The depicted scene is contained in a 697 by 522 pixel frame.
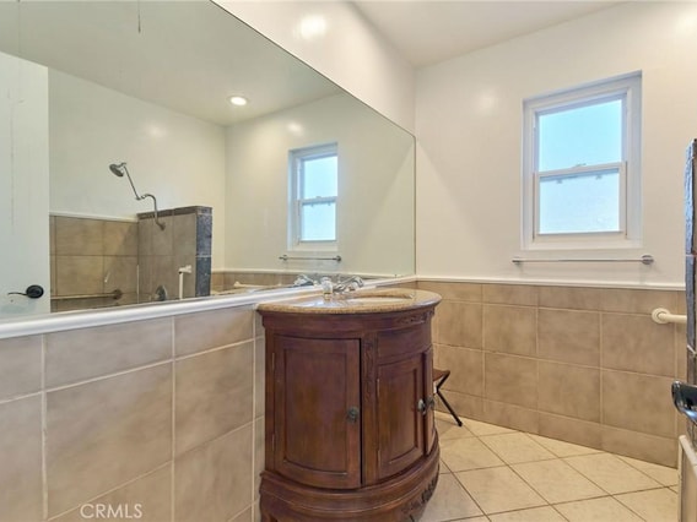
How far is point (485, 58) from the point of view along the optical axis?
2.40 meters

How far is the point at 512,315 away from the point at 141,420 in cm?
211

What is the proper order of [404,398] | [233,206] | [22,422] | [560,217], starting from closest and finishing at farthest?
[22,422] → [404,398] → [233,206] → [560,217]

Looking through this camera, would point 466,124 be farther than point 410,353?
Yes

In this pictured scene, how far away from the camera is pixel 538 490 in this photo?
1687 millimetres

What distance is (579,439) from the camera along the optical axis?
209cm

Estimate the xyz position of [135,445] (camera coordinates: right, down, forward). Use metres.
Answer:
(-0.62, 0.54, 1.03)

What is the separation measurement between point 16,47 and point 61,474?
1421 millimetres

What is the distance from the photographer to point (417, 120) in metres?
2.69

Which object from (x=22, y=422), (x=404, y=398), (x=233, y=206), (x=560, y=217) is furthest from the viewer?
(x=560, y=217)

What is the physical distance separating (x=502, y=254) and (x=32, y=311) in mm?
2372

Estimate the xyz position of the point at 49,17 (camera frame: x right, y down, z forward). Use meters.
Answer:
(-1.11, -0.90, 1.31)

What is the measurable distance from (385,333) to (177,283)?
0.86 meters

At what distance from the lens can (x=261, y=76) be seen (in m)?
1.80

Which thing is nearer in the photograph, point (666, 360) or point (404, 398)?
point (404, 398)

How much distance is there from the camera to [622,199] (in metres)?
2.01

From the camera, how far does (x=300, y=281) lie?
1.95 metres

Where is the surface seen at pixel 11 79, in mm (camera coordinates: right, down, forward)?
(-1187, -643, 1243)

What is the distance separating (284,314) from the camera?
1340 millimetres

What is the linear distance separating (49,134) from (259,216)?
94cm

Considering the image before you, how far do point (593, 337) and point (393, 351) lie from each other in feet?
4.75

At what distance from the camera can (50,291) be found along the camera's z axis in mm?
1206

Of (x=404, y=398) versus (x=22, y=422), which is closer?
(x=22, y=422)
